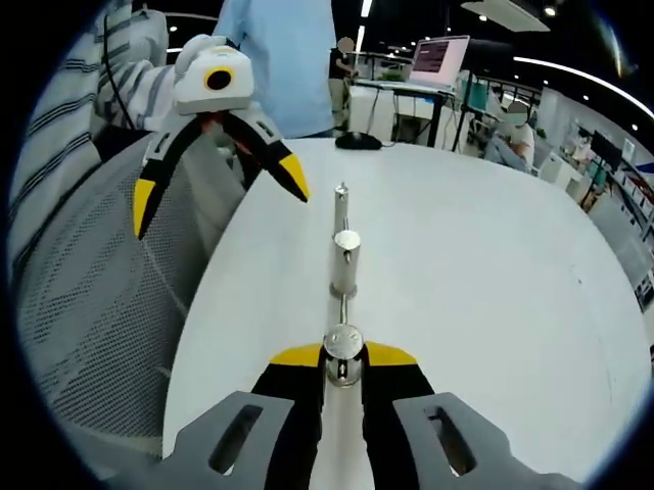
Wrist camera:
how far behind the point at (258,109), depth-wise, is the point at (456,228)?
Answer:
about 8.8 centimetres
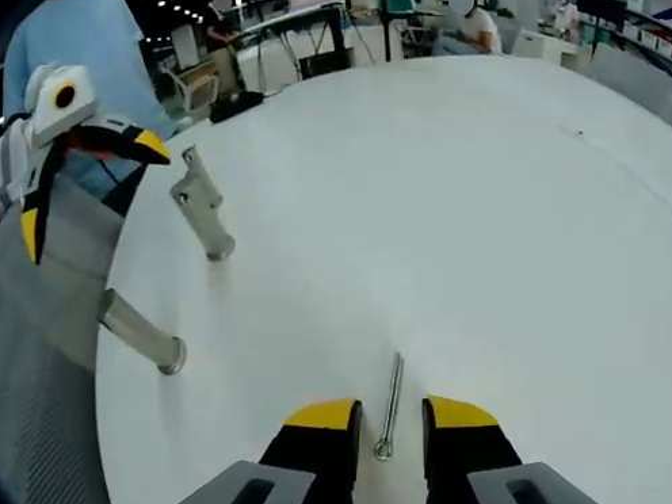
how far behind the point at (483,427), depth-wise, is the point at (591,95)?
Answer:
about 30.0 centimetres
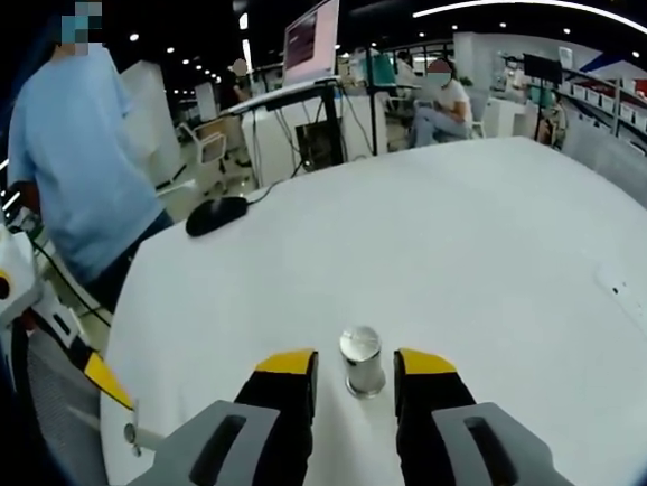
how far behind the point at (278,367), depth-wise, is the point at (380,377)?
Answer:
about 2.8 centimetres
